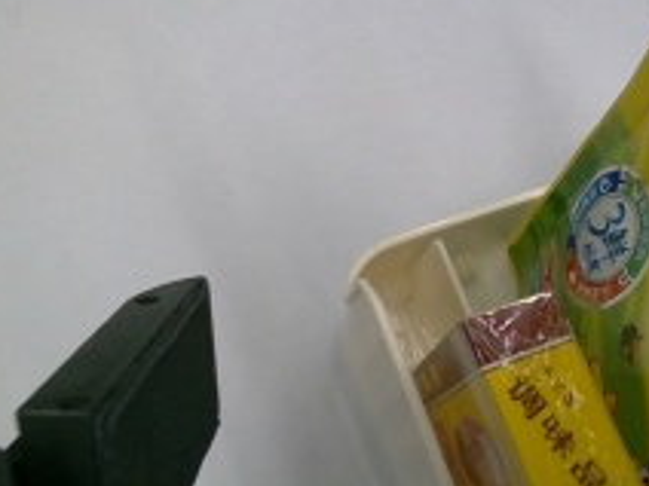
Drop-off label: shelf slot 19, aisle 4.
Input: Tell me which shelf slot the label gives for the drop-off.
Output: The label gives shelf slot 19.
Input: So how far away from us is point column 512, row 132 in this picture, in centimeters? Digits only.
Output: 31.2
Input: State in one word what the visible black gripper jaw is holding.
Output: Nothing
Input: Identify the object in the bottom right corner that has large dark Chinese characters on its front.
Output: A yellow and brown box
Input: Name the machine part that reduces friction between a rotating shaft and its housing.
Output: A bearing
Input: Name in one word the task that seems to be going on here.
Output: Picking
